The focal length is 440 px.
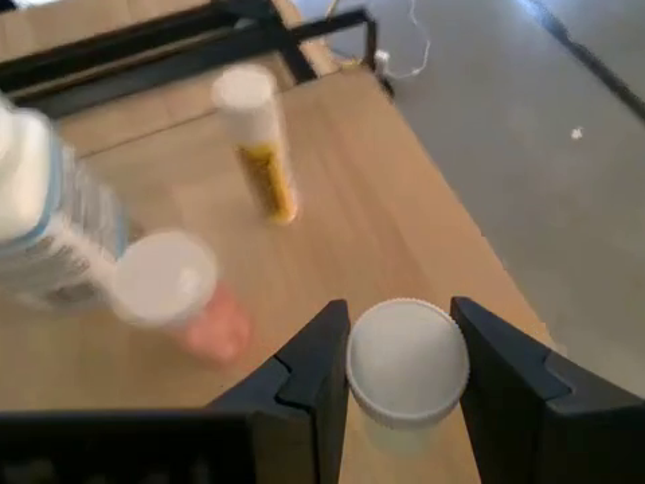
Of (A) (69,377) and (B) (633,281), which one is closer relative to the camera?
(A) (69,377)

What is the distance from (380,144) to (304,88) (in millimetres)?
53

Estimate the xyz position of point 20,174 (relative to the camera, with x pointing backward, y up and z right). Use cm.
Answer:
(-13.2, 1.9, -8.6)

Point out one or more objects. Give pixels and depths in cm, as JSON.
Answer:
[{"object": "yellow-tinted vial", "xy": [258, 141], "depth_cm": 14.2}, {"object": "white-capped bottle", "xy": [407, 356], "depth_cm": 8.7}]

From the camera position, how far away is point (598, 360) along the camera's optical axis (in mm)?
1066

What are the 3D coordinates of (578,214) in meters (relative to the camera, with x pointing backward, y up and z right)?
(-1.261, 0.084, 0.784)

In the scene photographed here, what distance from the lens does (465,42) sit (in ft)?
5.337

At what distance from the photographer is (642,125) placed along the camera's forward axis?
4.584 feet

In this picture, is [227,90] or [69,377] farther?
[69,377]

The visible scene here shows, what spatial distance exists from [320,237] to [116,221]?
84mm

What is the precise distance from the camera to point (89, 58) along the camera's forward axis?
0.447 meters

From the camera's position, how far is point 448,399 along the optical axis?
8.3cm

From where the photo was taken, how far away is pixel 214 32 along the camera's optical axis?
1.531 feet

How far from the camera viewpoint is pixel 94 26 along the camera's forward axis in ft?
1.588

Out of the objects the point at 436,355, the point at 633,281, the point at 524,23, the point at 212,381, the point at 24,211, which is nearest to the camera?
the point at 436,355

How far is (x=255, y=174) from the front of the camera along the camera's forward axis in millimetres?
157

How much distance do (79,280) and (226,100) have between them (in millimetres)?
85

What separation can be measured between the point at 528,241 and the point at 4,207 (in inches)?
51.49
